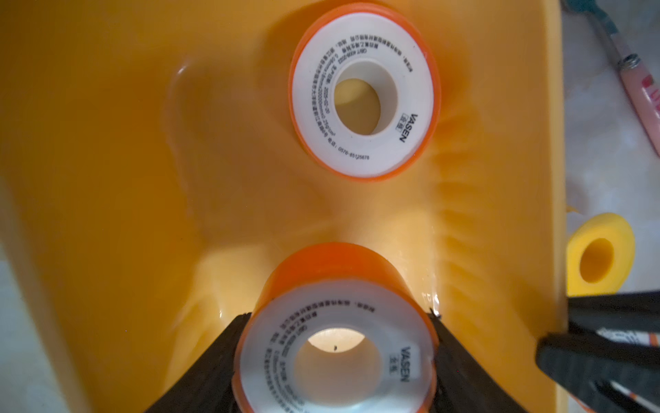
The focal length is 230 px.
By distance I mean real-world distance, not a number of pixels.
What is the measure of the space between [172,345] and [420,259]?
5.20 inches

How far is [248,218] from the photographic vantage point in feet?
0.41

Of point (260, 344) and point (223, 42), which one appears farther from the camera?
point (223, 42)

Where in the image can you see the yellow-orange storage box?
(143, 179)

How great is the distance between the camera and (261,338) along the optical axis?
6.8cm

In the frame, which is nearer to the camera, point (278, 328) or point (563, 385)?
point (278, 328)

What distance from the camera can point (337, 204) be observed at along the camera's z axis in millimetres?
130

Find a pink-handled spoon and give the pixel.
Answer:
(640, 93)

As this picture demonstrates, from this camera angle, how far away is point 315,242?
13.1 centimetres

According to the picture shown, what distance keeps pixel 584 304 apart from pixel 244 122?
6.35 inches

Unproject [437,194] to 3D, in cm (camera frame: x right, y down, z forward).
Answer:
(6.2, -0.3, 13.7)

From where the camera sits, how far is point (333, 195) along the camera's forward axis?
12.9 cm

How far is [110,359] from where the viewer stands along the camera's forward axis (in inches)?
2.86

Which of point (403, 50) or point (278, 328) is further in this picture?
point (403, 50)

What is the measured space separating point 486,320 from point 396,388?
78mm

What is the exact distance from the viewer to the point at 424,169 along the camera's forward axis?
0.14 meters

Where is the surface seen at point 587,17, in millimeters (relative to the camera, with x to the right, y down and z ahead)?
(154, -103, 138)

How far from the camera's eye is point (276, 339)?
0.224 ft
